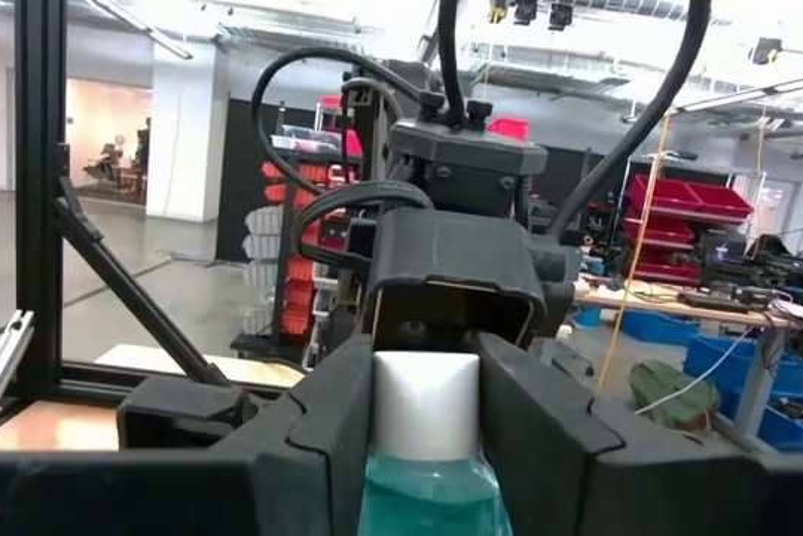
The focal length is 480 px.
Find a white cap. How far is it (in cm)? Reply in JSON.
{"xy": [424, 380], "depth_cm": 9.2}
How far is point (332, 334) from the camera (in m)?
0.533
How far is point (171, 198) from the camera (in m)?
5.024
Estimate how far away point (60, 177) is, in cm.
51.2
